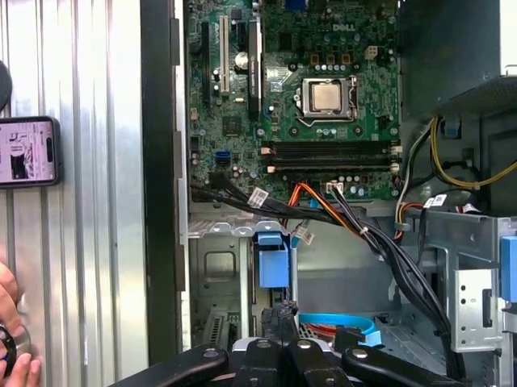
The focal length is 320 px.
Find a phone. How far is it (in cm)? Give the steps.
Location: (29, 139)
Edge pixels: (30, 117), (30, 185)
Span in the image = 185 - 117 = 68 px
Physical span ≈ 7.8 cm
Depth = focal length · physical span / span in the image = 320 · 7.8 / 68 = 36.7 cm
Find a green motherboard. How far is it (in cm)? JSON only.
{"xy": [293, 94], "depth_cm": 36.9}
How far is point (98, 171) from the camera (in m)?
0.375
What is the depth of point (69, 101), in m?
0.371
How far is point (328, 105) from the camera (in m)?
0.366
